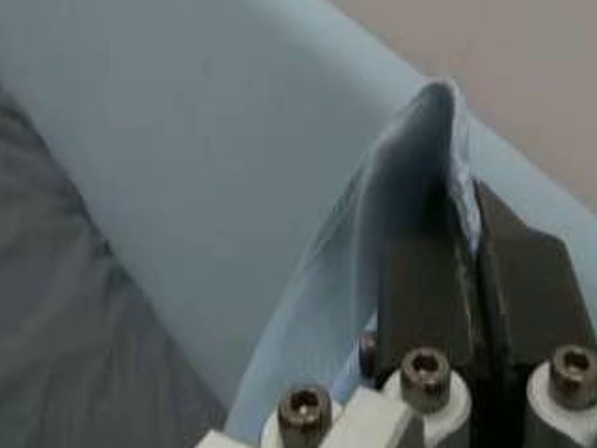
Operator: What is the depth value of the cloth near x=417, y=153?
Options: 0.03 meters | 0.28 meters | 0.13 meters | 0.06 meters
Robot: 0.13 meters
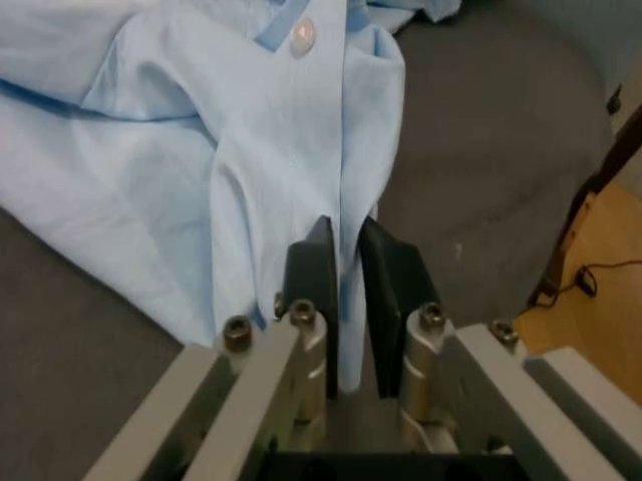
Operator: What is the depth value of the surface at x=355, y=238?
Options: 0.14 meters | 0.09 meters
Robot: 0.14 meters
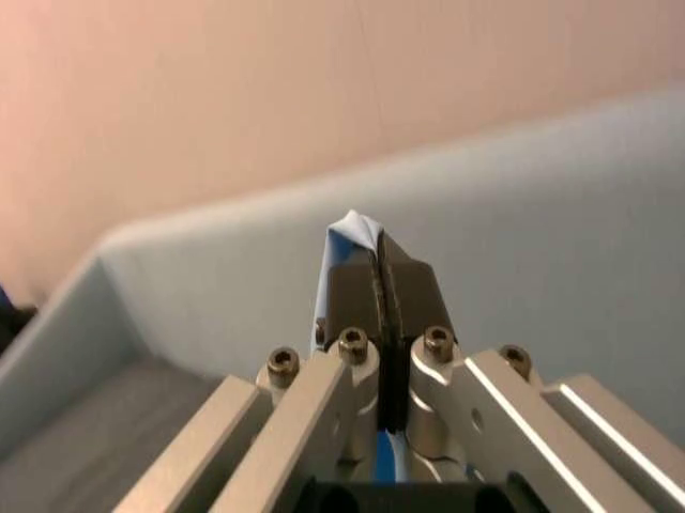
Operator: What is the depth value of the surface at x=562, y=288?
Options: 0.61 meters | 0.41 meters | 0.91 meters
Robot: 0.41 meters
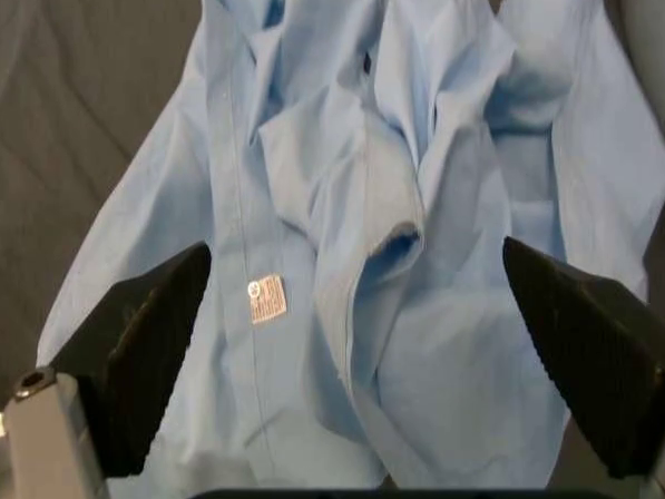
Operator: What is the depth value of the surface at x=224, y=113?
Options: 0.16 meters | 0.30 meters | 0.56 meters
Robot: 0.30 meters
